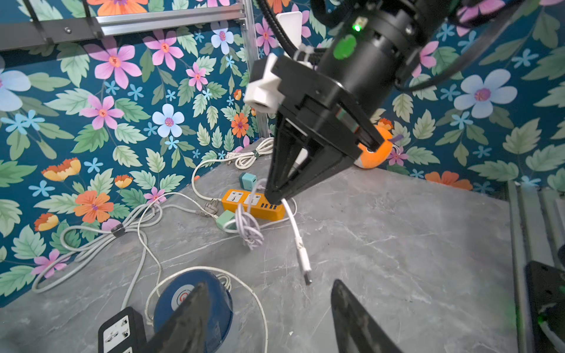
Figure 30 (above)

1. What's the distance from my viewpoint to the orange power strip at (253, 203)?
approx. 46.9cm
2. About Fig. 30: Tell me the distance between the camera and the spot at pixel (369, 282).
approx. 32.9cm
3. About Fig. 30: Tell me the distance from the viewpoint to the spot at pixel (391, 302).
approx. 30.2cm
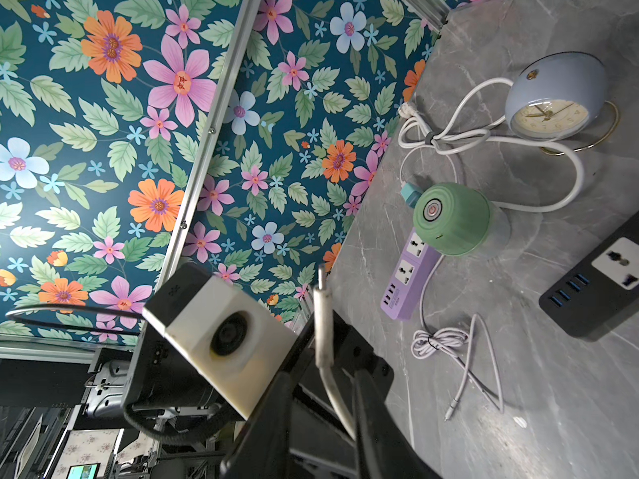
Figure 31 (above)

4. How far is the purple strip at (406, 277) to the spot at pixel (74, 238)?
approx. 70.9cm
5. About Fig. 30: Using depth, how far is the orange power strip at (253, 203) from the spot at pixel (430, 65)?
approx. 49.9cm
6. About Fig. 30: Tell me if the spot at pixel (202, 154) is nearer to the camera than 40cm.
no
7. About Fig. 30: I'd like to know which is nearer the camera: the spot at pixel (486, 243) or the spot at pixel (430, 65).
the spot at pixel (486, 243)
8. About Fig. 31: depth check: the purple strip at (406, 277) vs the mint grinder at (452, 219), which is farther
the purple strip
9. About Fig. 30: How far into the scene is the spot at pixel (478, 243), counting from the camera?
approx. 35.8cm
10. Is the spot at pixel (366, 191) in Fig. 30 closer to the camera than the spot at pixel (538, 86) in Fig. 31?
no
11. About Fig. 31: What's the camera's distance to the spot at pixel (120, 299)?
approx. 67.5cm
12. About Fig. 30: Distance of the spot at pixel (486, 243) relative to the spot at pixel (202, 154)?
approx. 71.0cm
